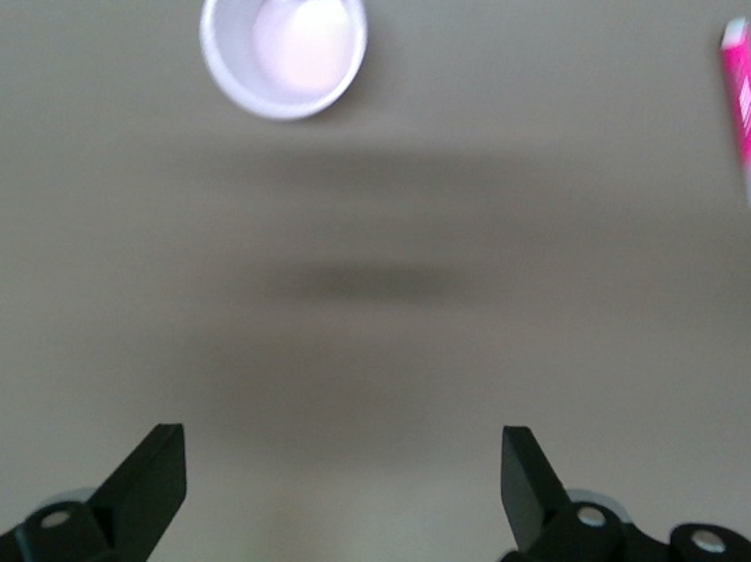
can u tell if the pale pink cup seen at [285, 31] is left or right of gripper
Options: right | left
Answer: left
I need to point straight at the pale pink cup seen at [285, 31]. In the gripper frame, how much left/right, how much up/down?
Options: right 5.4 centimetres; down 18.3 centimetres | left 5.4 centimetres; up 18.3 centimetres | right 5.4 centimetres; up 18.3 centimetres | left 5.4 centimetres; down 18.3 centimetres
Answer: left 5.4 centimetres; up 18.3 centimetres
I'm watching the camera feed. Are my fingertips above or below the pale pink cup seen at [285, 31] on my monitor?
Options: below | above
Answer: below
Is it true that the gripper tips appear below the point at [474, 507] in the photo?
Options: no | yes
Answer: no
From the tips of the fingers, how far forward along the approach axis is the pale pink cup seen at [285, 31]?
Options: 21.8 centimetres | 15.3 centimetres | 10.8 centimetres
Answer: 21.8 centimetres
